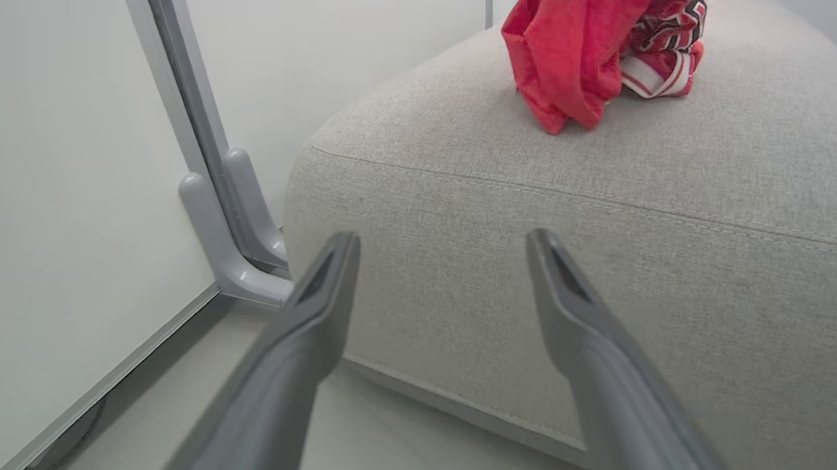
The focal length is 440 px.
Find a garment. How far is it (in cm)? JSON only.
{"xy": [604, 21], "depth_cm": 29.2}
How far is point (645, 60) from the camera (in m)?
0.347
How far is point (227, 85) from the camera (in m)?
0.603
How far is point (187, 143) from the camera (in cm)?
56.0
